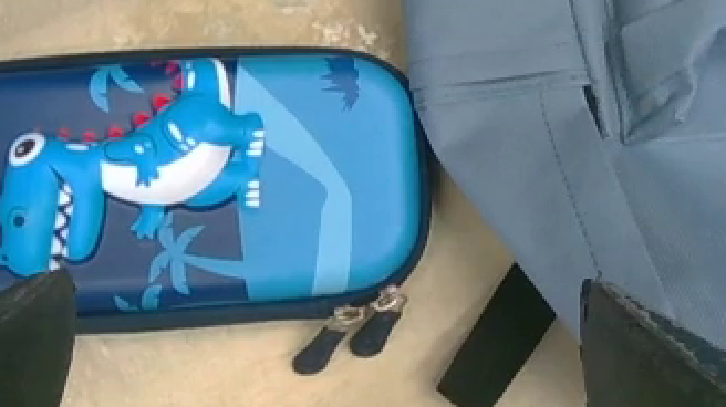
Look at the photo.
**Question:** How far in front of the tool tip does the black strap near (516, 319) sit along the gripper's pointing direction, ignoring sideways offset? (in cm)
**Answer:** About 9.5 cm.

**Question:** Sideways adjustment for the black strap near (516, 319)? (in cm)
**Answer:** 6.6 cm right.

